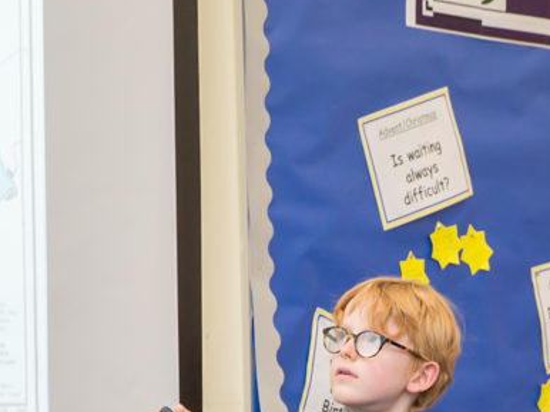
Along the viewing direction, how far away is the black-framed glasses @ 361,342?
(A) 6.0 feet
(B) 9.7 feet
(A) 6.0 feet
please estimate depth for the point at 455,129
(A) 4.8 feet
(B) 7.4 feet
(B) 7.4 feet
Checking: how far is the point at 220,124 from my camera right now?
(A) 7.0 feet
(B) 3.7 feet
(A) 7.0 feet
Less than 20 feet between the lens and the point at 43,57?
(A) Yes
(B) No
(A) Yes
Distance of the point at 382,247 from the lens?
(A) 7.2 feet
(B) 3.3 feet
(A) 7.2 feet
